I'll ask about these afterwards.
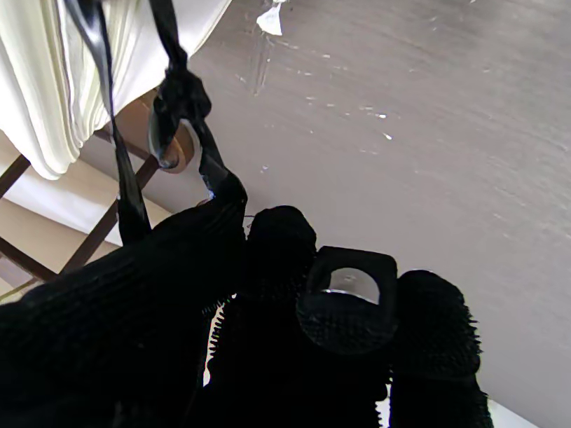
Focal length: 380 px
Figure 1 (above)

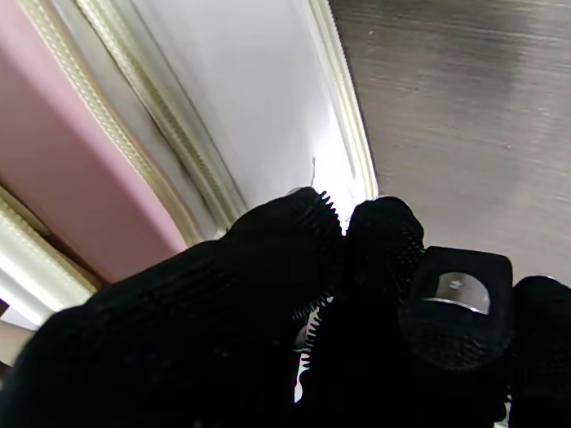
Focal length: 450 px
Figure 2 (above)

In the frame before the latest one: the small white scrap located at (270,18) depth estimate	17.8 cm
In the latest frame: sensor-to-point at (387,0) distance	14.8 cm
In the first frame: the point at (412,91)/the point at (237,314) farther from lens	the point at (412,91)
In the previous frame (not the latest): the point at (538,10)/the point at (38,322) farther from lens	the point at (538,10)
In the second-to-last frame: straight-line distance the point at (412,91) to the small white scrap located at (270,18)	7.0 cm
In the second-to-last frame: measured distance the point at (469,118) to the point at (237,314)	13.3 cm
